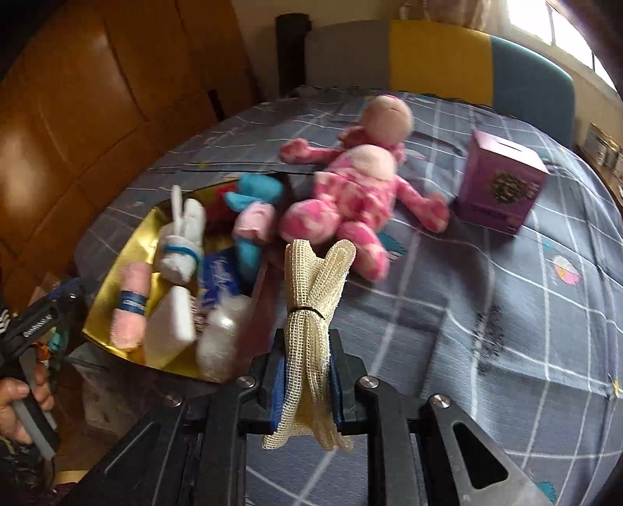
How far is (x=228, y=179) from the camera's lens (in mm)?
445

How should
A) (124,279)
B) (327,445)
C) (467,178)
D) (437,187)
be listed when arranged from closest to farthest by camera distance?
(327,445) < (467,178) < (124,279) < (437,187)

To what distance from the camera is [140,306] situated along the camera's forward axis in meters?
0.254

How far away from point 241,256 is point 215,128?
76.4 cm

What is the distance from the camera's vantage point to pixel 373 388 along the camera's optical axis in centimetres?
7.4

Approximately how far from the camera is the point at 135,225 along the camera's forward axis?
445 mm

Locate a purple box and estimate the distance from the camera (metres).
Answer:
[502,183], 0.195 metres

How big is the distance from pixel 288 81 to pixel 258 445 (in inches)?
49.09

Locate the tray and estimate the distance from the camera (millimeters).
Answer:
[113,269], 287 millimeters

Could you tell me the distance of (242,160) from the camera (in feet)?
1.596

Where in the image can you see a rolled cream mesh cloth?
[312,296]

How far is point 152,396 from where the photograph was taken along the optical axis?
0.202 metres

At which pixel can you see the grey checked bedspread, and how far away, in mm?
(506, 311), 185 mm

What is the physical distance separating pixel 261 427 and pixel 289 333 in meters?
0.042

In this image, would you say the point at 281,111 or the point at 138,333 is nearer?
the point at 138,333

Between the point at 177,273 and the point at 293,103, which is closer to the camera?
the point at 177,273

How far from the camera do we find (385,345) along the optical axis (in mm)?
200

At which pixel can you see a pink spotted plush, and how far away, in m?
[351,195], 0.228 m

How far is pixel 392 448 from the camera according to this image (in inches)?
1.86

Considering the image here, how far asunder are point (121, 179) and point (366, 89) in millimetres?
987

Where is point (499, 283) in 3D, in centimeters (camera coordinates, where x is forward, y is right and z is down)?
(20.3, 21.7, 1.3)

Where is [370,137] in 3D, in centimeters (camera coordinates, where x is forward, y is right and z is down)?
(28.4, 8.9, -18.5)
